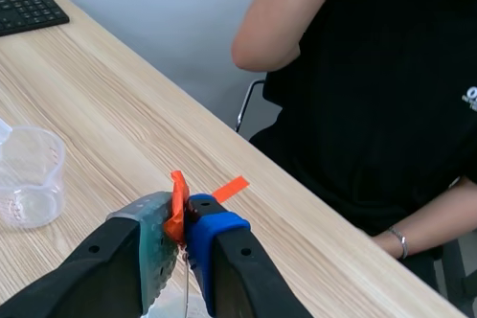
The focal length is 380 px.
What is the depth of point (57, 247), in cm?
42.4
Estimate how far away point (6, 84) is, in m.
0.580
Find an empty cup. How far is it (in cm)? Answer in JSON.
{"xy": [17, 173], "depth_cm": 45.0}
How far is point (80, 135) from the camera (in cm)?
53.9
